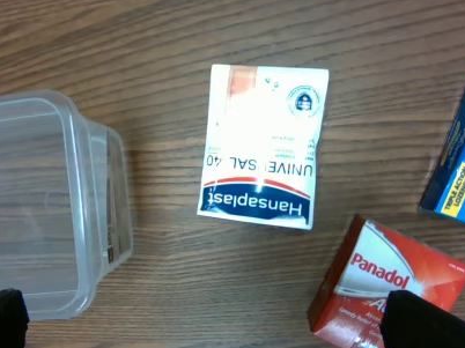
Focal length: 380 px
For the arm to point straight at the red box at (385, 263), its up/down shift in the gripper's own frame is 3.3 inches down.
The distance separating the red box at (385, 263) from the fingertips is 7.7 inches.
